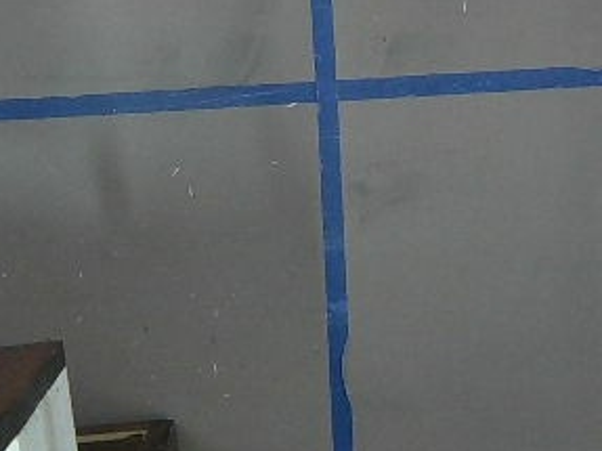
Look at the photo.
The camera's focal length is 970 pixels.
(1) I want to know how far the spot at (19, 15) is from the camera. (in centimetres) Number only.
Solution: 44.3
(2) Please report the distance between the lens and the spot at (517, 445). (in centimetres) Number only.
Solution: 48.8
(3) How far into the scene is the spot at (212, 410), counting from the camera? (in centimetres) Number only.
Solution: 48.4
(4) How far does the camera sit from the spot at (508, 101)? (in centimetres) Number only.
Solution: 45.3
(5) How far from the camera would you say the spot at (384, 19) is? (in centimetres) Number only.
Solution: 44.5
